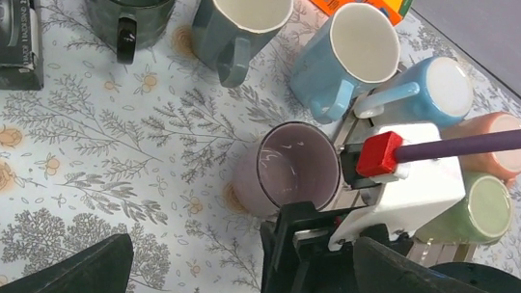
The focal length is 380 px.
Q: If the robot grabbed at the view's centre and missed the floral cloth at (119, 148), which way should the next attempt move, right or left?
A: left
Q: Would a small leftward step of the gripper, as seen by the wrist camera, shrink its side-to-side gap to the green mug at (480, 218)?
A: no
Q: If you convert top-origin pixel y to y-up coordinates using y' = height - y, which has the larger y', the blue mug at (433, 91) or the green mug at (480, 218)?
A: the blue mug
